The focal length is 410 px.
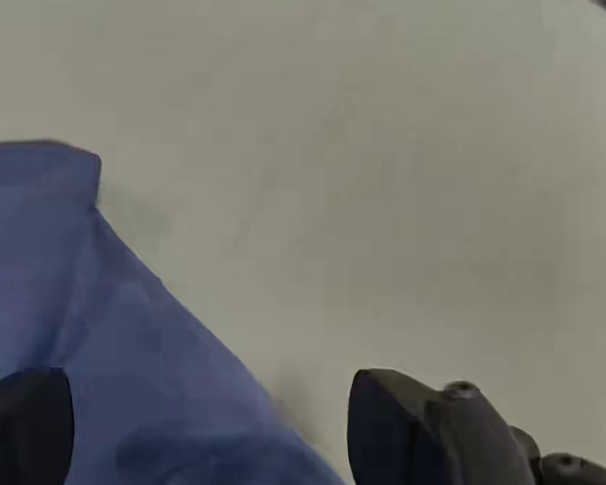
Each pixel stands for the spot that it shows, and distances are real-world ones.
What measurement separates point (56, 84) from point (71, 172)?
7.3cm

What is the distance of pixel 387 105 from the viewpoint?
0.24 meters

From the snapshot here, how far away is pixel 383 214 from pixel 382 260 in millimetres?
26

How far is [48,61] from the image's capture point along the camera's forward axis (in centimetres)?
20.2

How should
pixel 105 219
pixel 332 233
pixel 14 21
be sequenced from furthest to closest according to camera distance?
pixel 14 21, pixel 332 233, pixel 105 219

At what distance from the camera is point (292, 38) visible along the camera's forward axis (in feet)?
0.85

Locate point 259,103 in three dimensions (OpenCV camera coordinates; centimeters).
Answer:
(-2.3, -7.7, 22.0)

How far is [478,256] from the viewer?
204 millimetres

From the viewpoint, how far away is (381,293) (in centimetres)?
18.1

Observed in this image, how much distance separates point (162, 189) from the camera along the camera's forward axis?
0.18 meters

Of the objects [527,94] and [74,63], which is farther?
[527,94]

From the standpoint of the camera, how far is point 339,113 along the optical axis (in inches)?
9.05

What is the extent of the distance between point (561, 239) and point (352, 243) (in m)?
0.14

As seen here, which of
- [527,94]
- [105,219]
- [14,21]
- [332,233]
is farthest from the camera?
[527,94]

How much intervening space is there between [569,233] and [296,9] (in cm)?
24.8

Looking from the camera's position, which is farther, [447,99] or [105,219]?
[447,99]

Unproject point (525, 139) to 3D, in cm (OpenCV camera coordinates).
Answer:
(16.1, -6.6, 26.4)

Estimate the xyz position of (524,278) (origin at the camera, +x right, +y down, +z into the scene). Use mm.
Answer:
(119, 22, 205)

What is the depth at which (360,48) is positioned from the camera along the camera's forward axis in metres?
0.27

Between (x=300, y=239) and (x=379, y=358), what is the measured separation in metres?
0.06

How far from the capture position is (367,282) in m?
0.18

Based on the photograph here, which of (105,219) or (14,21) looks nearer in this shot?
(105,219)

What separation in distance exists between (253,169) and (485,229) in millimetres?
128
